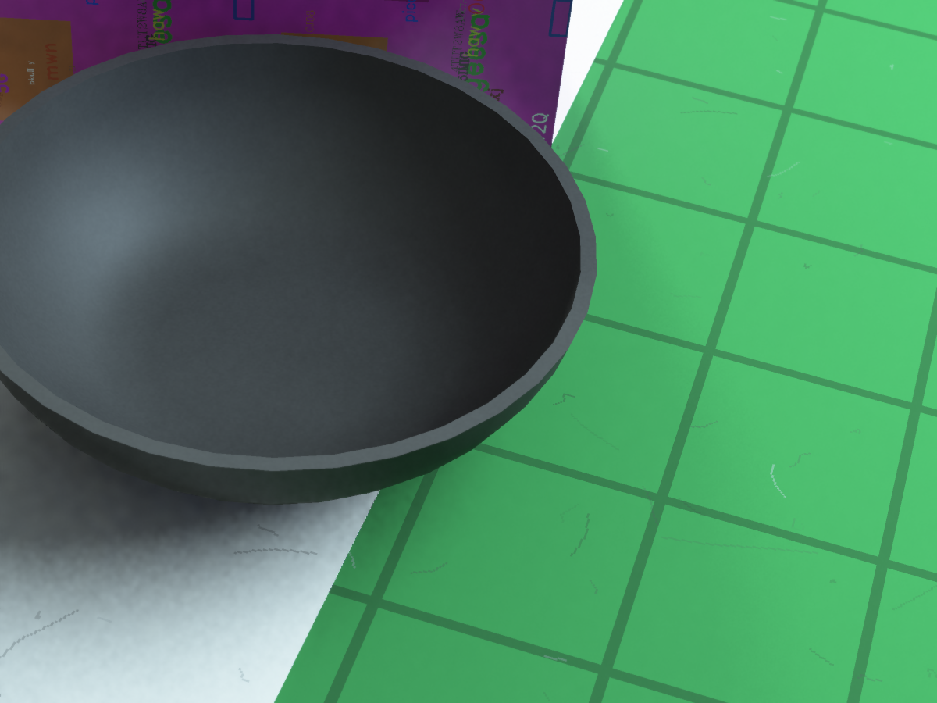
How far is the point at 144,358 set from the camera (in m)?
0.41

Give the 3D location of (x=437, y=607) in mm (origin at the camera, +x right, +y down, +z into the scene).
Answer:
(-6, 46, 377)

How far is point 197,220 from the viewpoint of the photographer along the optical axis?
43.3 cm

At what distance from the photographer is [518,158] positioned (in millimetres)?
420

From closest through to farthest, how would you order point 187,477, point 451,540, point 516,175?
point 187,477 < point 451,540 < point 516,175

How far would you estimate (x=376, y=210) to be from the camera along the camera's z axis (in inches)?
17.17

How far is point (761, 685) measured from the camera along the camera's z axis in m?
0.37

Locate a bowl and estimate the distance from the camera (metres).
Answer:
[282,265], 0.430 metres

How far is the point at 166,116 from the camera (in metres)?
0.43

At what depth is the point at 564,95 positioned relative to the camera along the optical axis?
486mm

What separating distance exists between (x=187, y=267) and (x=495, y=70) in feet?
0.26

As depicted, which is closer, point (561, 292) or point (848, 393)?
point (561, 292)

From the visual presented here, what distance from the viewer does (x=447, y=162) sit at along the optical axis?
0.43 meters

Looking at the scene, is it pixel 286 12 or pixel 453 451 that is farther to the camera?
pixel 286 12

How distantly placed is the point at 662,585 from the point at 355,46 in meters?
0.13

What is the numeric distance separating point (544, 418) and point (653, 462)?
0.02 metres

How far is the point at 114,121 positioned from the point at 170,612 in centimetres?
11.0

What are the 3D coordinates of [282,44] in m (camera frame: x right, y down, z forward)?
(-0.038, -0.063, 0.432)
